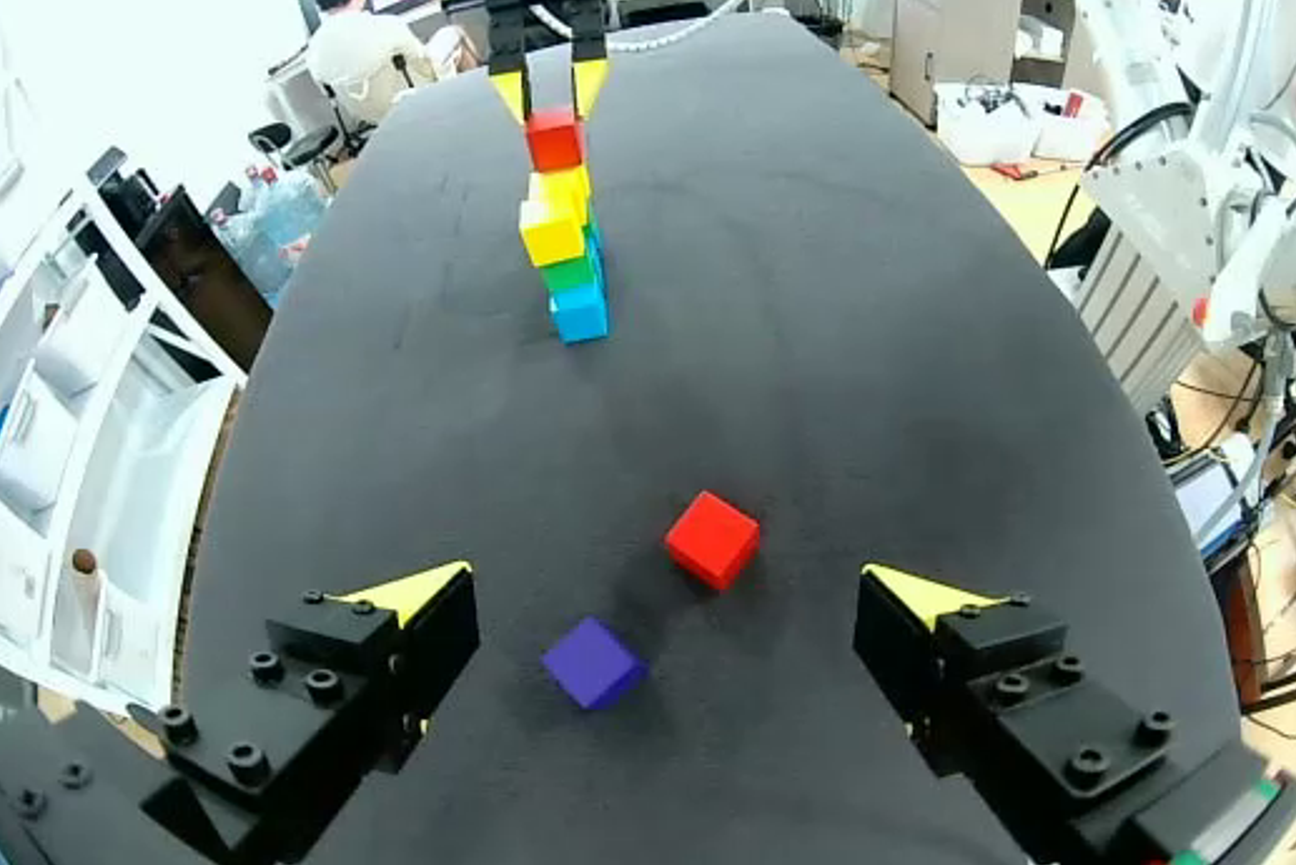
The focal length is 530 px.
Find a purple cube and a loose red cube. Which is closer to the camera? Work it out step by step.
Purple cube: at (592, 663), depth: about 19.6 cm
Loose red cube: at (713, 537), depth: about 22.5 cm
Depths: 19.6 < 22.5
Closer: purple cube
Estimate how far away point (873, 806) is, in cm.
16.1
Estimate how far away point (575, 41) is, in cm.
27.3
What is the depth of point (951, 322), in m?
0.307
